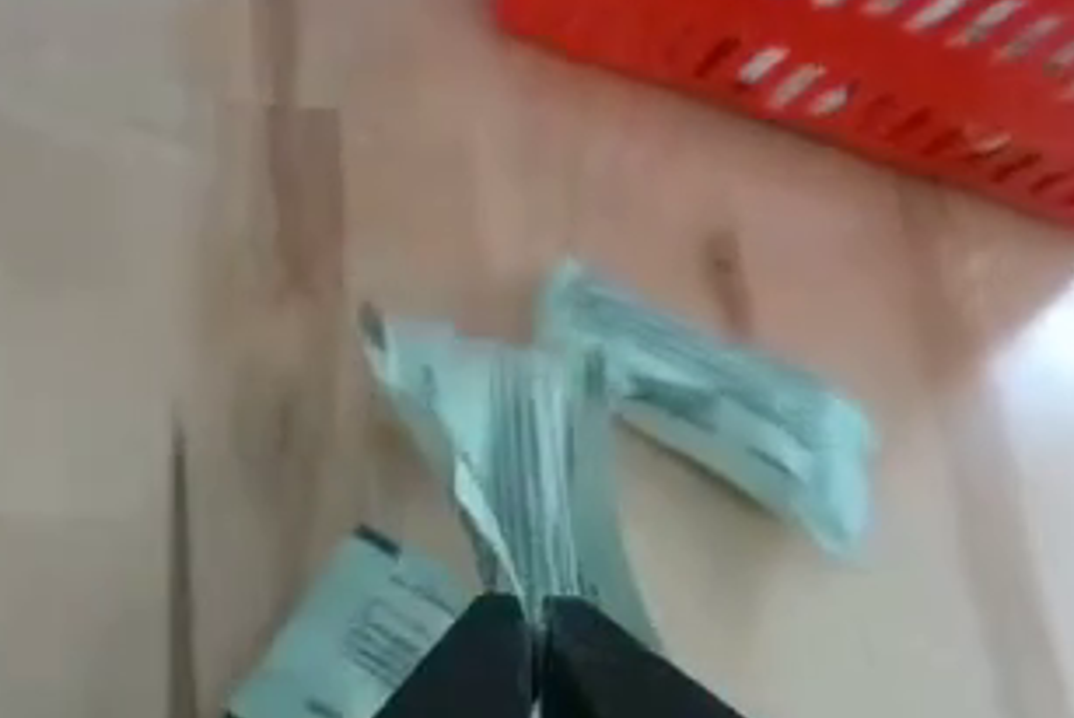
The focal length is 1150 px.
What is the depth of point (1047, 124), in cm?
17.4
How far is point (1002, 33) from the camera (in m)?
0.16
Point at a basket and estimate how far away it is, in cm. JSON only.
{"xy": [879, 8], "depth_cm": 15.7}
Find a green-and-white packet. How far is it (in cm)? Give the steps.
Location: (729, 404)
Edge pixels: (543, 288), (868, 494)
Apparent size = sqrt((868 - 543)^2 + (494 - 288)^2) = 385 px
Physical size ≈ 5.5 cm
Depth = focal length * physical size / apparent size = 1150 * 5.5 / 385 = 16.4 cm
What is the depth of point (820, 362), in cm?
17.8
